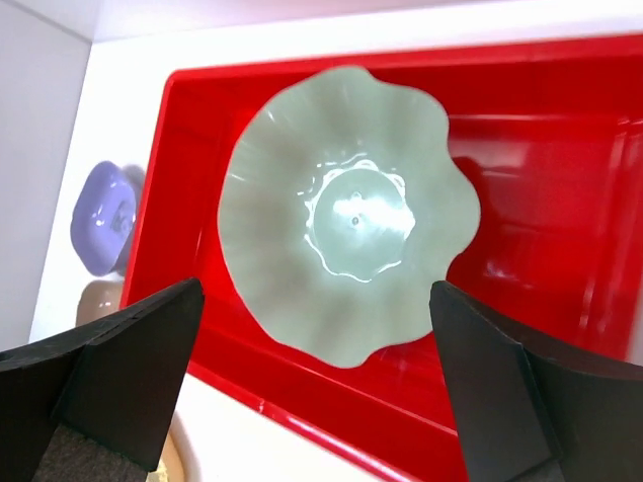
Does the spot at pixel x=53, y=111 sit beyond the 100 cm mark from the camera? Answer: no
what's the gap in depth from the spot at pixel x=306, y=380 to the spot at pixel x=186, y=62
Measure in cm. A rough figure will do. Answer: 17 cm behind.
Of the spot at pixel x=491, y=195 and the spot at pixel x=326, y=249, is the latter farther from the camera? Answer: yes
Looking at this photo, what's the depth of the spot at pixel x=379, y=277? Measure in cm. A rough figure will do. Answer: 33 cm.
Checking: how far is the spot at pixel x=195, y=402 from my camera right now? Measure in cm. A rough figure will do. Answer: 47 cm or so.
